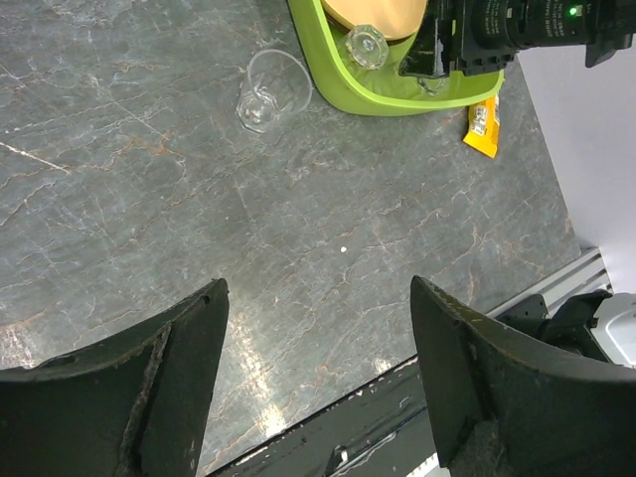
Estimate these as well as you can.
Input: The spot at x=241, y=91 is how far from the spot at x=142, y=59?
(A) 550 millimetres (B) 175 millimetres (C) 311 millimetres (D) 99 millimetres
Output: D
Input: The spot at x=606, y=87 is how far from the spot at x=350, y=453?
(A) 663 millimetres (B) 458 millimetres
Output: A
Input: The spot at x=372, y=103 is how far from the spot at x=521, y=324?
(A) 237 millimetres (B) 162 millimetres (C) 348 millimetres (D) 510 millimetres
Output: C
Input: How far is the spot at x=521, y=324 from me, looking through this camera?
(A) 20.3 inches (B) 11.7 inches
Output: A
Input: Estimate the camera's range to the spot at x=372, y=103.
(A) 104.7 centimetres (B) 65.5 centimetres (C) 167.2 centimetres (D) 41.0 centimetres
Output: D
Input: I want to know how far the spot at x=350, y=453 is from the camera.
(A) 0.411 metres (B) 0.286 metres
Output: A
